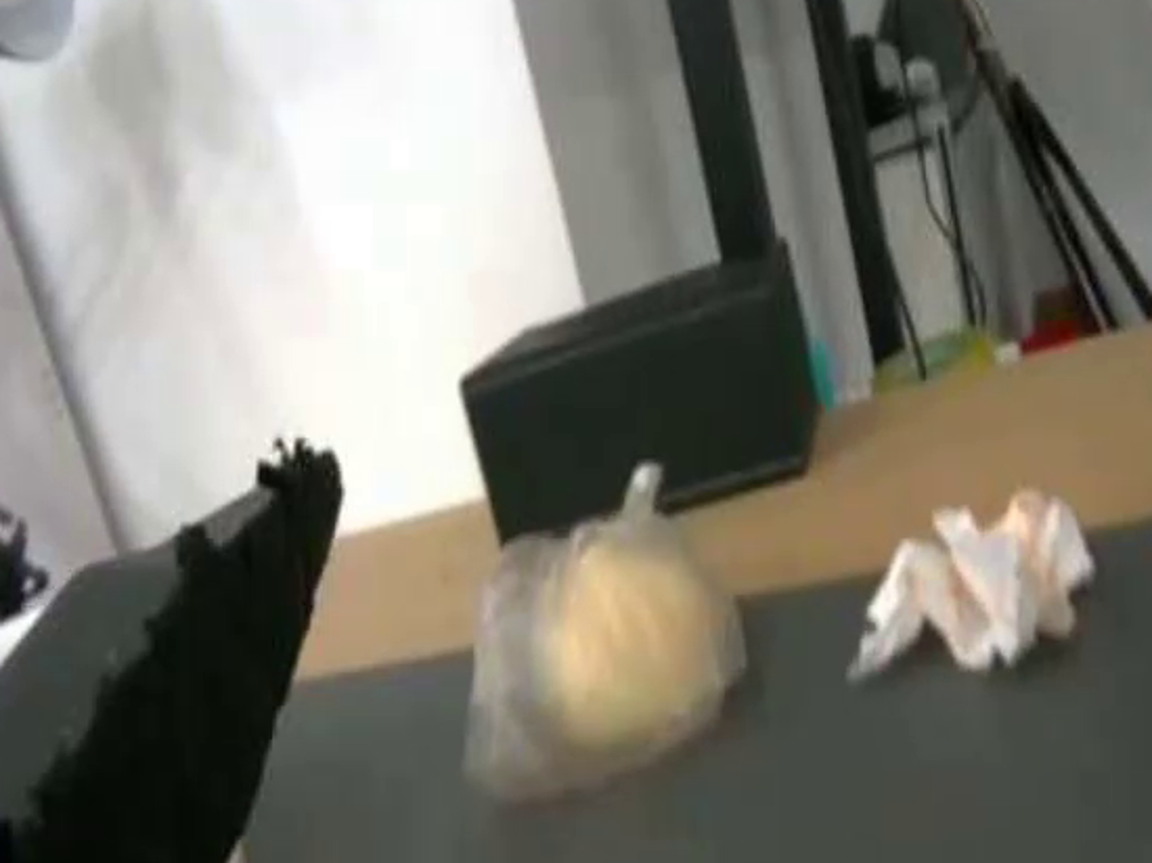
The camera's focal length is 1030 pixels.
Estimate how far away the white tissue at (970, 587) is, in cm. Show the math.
True size: about 8.4 cm
Edge pixels: (868, 612), (1093, 559)
Apparent size = sqrt((1093 - 868)^2 + (612 - 559)^2) = 231 px
Distance = focal length * true size / apparent size = 1030 * 8.4 / 231 = 37.5 cm
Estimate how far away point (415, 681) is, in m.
0.55
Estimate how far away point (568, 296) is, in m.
0.77
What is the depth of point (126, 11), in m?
0.83
